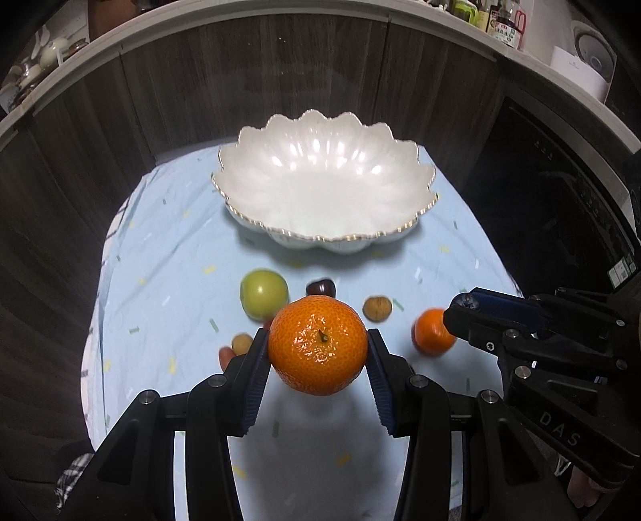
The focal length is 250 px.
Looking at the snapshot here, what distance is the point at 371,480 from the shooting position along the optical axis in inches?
6.17

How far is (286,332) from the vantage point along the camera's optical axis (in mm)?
101

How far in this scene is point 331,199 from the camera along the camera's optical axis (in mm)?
332

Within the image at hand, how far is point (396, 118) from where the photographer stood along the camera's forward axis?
1.809 feet

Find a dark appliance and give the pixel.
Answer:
(561, 192)

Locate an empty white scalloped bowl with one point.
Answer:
[321, 237]

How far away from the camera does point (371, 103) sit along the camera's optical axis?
1.668 feet

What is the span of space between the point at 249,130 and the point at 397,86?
0.422 metres

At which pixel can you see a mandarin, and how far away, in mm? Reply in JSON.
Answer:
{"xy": [317, 345], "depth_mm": 96}

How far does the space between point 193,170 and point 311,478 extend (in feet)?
1.527

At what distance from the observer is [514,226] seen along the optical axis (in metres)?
0.566

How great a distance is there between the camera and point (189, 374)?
0.661ft

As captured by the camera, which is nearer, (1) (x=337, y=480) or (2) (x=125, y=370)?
(1) (x=337, y=480)

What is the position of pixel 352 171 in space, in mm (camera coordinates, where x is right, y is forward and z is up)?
(56, 369, 162)

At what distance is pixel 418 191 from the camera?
0.964 ft

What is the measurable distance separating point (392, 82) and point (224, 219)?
1.721 ft

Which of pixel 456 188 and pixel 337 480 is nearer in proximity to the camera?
pixel 337 480

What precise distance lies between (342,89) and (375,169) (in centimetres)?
29.4

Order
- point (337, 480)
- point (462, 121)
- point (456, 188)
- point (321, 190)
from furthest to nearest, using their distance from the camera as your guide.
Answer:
1. point (456, 188)
2. point (462, 121)
3. point (321, 190)
4. point (337, 480)

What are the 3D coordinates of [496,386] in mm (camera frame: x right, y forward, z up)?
(200, 199, -128)
